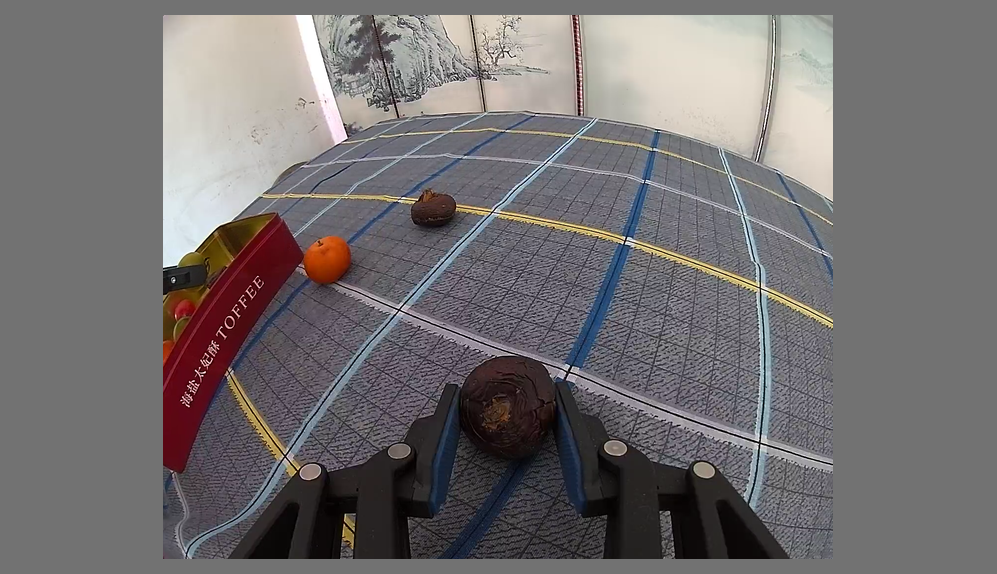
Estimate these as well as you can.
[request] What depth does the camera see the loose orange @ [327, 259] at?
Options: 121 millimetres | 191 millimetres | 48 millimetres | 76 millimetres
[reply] 191 millimetres
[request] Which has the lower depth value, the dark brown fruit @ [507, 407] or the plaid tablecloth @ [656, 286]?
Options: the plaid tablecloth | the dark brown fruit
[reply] the dark brown fruit
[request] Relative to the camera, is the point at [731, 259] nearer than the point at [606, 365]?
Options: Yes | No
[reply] No
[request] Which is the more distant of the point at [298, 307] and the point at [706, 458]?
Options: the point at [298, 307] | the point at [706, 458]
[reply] the point at [298, 307]
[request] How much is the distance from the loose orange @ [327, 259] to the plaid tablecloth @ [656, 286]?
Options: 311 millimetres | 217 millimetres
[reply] 217 millimetres
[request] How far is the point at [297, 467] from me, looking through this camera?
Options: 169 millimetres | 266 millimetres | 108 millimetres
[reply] 108 millimetres
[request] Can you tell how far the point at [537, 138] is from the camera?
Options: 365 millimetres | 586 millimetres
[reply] 365 millimetres
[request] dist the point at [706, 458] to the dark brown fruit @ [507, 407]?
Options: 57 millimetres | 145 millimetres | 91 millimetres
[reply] 91 millimetres
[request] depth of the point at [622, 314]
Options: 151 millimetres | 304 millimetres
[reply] 151 millimetres
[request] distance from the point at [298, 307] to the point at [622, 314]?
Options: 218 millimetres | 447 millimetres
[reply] 218 millimetres
